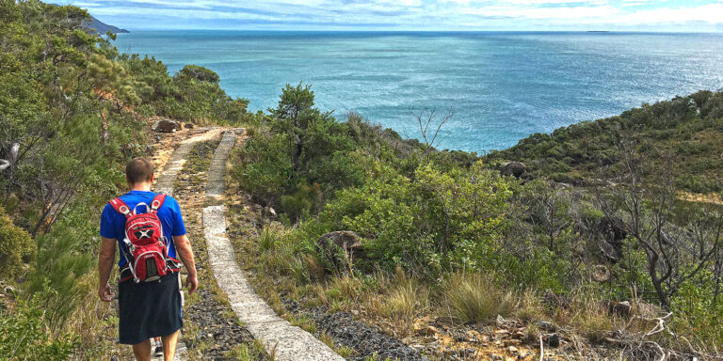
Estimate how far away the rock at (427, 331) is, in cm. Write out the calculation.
Opposite edges: (415, 332), (436, 329)
True size ≈ 22.5 cm
Size in pixels = √((436 − 415)² + (332 − 329)²) = 21 px
Focal length ≈ 420 px
Distance from the camera = focal length × true size / size in pixels = 420 × 22.5 / 21 = 450.0 cm
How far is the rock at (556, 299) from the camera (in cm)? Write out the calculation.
Opposite edges: (543, 296), (570, 303)
True size ≈ 31.8 cm
Size in pixels = √((570 − 543)² + (303 − 296)²) = 28 px
Distance from the camera = focal length × true size / size in pixels = 420 × 31.8 / 28 = 477.0 cm
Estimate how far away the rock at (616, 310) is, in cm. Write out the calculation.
Opposite edges: (603, 305), (631, 306)
True size ≈ 29.5 cm
Size in pixels = √((631 − 603)² + (306 − 305)²) = 28 px
Distance from the camera = focal length × true size / size in pixels = 420 × 29.5 / 28 = 442.5 cm
